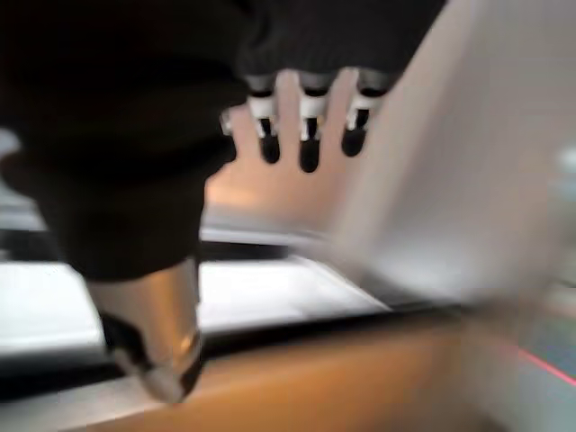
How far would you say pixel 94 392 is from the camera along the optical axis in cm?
21.6

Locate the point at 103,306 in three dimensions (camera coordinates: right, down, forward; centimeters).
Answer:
(-4.4, 2.0, 7.4)

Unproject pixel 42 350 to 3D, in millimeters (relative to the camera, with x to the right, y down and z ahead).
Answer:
(-191, 100, 234)

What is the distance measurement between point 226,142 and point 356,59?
41 millimetres

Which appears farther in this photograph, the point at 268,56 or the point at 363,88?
the point at 363,88

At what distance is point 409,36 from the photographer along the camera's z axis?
71mm

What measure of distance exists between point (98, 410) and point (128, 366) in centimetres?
17.0

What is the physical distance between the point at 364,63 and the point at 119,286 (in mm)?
84

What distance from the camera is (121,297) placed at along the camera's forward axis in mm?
71

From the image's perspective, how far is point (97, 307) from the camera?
75 mm

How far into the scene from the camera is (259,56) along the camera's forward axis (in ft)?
0.214

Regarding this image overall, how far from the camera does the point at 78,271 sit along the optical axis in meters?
0.066

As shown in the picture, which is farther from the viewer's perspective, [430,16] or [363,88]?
[363,88]

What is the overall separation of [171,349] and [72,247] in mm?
42

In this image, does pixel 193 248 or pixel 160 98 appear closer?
pixel 160 98

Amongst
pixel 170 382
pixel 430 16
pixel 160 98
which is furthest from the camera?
pixel 170 382

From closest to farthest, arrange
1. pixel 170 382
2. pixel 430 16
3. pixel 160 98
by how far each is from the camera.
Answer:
pixel 160 98
pixel 430 16
pixel 170 382

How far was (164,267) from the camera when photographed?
6.9cm

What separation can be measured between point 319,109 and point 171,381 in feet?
0.489

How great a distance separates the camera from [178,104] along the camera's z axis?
0.169ft

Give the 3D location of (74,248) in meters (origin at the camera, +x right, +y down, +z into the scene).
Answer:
(-0.043, 0.004, 0.061)

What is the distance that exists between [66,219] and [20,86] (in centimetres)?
2.4

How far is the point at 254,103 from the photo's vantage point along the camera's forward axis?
0.155m
